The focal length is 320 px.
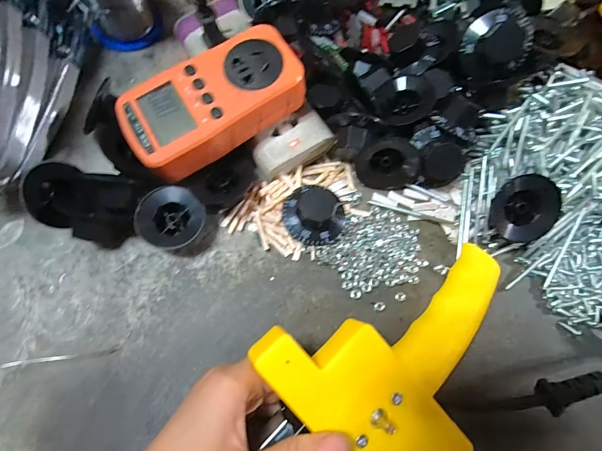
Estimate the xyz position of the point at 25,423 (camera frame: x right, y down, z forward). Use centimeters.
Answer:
(-17.9, 12.8, 19.5)

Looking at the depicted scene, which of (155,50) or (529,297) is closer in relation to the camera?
(529,297)

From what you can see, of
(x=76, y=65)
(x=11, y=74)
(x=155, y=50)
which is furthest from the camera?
(x=155, y=50)

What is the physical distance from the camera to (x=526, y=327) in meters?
0.247

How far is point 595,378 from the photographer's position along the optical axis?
192 mm

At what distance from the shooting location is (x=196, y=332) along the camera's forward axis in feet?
0.733

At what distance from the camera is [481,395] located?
0.762 ft

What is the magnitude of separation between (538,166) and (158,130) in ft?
0.926

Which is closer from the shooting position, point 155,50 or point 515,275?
point 515,275

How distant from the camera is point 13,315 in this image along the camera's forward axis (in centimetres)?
21.7

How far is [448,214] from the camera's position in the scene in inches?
10.61

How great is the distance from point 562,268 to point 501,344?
7.8cm

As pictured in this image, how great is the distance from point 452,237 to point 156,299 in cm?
23.4

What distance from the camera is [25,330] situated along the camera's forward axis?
0.707 feet

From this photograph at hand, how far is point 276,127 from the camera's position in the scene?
0.843ft

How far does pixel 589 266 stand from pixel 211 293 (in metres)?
0.286

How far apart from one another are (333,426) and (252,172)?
0.186m

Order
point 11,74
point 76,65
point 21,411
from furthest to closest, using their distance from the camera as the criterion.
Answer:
point 76,65
point 11,74
point 21,411

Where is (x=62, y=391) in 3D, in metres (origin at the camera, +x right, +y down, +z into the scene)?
(-0.159, 0.111, 0.203)

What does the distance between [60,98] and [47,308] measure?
0.173m

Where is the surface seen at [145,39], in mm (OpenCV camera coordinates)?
(-152, -181, 313)

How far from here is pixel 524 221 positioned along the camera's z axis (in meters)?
0.250

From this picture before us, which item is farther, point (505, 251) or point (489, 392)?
point (505, 251)
